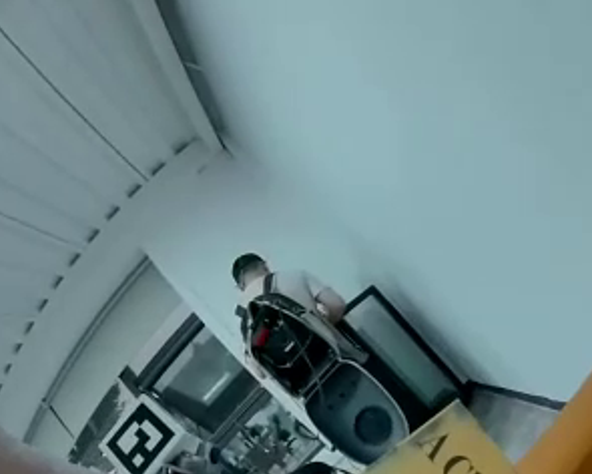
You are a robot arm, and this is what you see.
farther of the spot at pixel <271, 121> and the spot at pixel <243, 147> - the spot at pixel <243, 147>
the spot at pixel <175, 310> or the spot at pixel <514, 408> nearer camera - the spot at pixel <514, 408>
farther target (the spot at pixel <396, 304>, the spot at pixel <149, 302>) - the spot at pixel <149, 302>
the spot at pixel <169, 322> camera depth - 246 cm
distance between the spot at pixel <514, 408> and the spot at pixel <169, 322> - 248 cm
